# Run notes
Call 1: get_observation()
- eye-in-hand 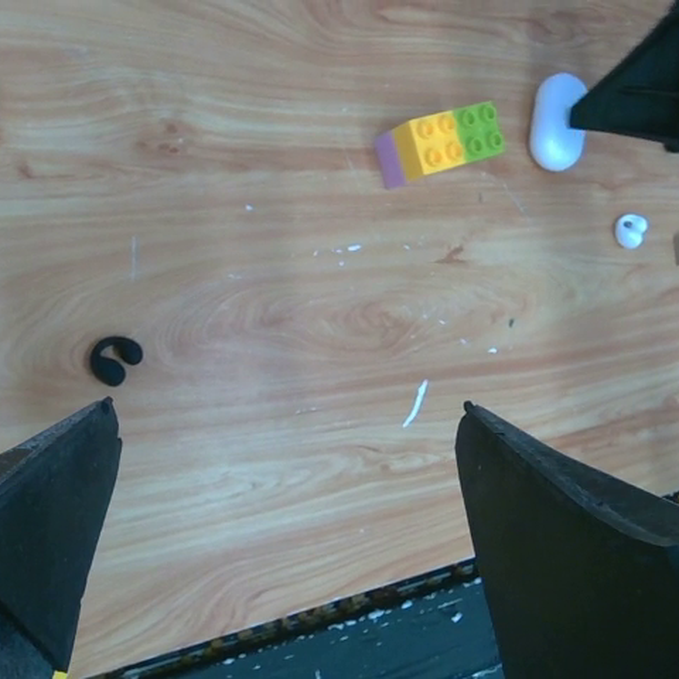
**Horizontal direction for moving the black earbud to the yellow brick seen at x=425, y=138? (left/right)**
right

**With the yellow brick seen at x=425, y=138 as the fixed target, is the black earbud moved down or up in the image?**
up

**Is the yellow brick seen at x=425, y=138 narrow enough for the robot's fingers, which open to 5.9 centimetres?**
Yes.

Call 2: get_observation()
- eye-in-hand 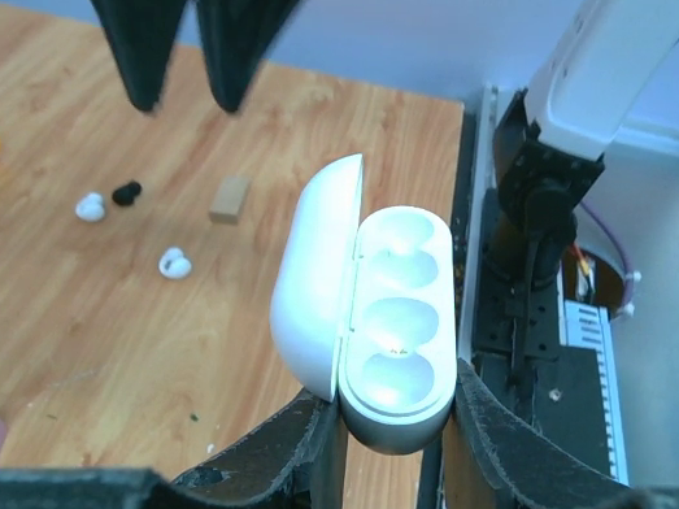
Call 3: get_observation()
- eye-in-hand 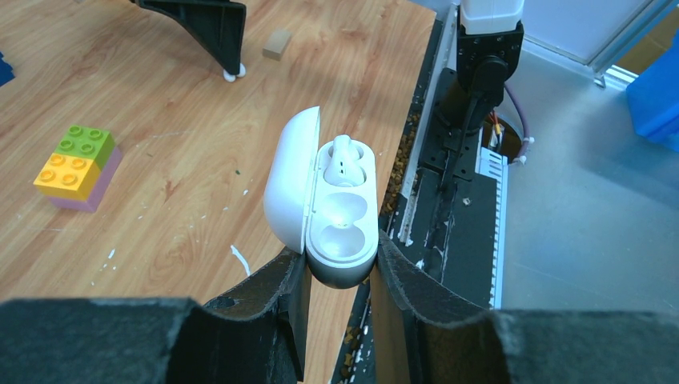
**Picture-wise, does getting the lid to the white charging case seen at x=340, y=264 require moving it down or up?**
down

